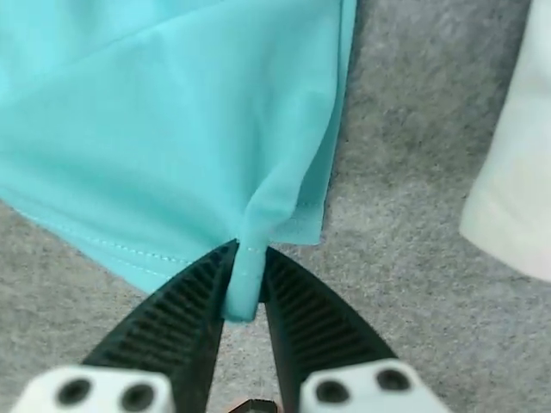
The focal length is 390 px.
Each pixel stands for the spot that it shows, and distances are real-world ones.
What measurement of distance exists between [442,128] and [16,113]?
141 millimetres

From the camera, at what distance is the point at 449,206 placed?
0.145 m

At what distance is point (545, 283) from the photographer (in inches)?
6.44

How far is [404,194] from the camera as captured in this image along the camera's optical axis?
143 mm

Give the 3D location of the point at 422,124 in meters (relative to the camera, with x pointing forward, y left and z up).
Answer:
(0.129, -0.050, 0.025)

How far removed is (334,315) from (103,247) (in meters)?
0.102

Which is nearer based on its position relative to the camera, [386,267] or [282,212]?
[282,212]

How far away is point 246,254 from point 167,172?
0.143 ft

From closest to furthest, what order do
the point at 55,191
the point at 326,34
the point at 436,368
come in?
the point at 326,34 < the point at 55,191 < the point at 436,368

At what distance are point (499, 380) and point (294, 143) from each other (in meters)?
0.170

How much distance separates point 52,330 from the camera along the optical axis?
0.182 m

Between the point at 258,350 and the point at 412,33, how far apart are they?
0.504 ft

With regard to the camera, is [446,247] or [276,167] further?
[446,247]

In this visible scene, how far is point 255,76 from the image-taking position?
12.1cm

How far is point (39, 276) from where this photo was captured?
0.556ft

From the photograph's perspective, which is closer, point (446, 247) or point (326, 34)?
point (326, 34)

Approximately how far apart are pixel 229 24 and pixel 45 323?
0.513 ft

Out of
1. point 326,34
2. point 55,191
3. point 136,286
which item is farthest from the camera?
point 136,286

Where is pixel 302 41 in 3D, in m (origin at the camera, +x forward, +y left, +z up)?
(0.115, -0.010, 0.047)

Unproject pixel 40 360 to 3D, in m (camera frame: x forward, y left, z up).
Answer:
(0.191, 0.112, -0.077)

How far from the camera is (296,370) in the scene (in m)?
0.083

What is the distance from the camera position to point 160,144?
13.3 centimetres

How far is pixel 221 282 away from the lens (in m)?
0.111
